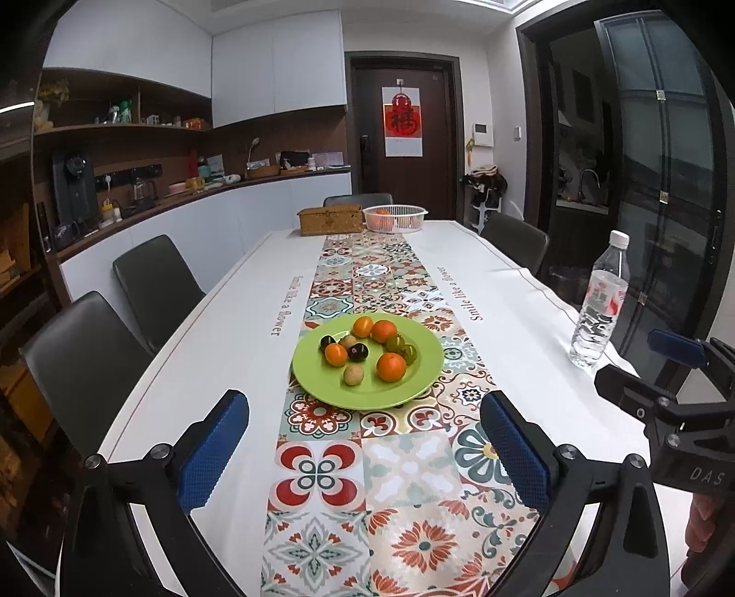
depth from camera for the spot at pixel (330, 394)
About 13.6 in from the camera.
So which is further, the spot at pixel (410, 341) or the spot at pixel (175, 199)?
The spot at pixel (175, 199), it's more distant.
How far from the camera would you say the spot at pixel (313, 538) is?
7.7 in, roughly.
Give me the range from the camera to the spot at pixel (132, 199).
The depth is 43.9 in.
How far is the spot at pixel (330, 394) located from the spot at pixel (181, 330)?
The distance is about 15.9 in.
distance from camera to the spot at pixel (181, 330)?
Roughly 20.6 in.
